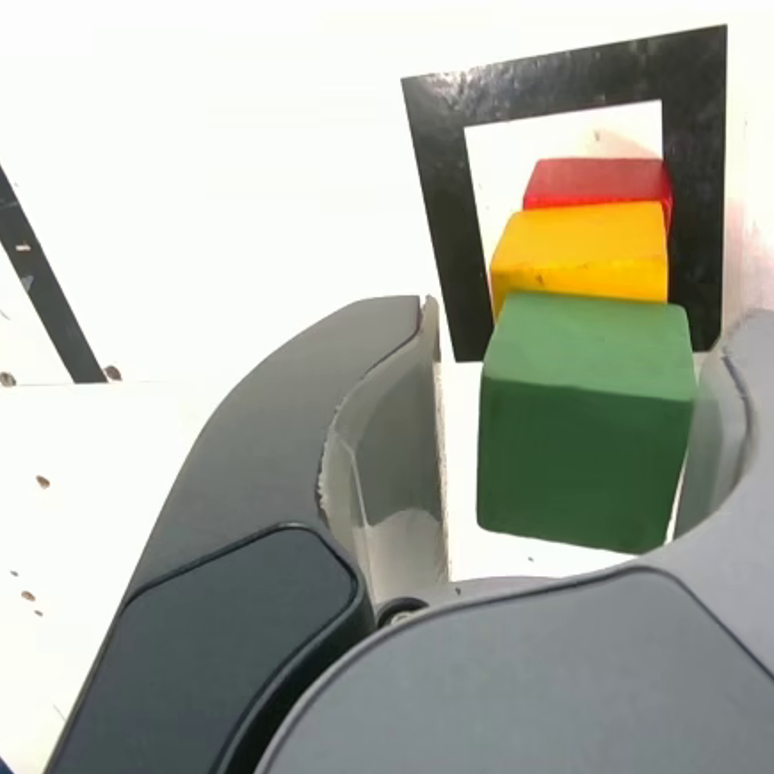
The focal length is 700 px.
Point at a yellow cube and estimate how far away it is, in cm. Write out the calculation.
Position in the image: (595, 251)
Endpoints: (490, 265), (666, 249)
Apparent size = sqrt((666 - 490)^2 + (265 - 249)^2) = 177 px
Real size ≈ 3.9 cm
Distance from the camera = focal length * real size / apparent size = 700 * 3.9 / 177 = 15.4 cm
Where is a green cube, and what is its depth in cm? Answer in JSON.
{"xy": [586, 376], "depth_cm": 12.4}
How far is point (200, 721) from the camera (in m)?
0.06
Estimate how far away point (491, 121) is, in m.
0.22
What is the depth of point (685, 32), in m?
0.20
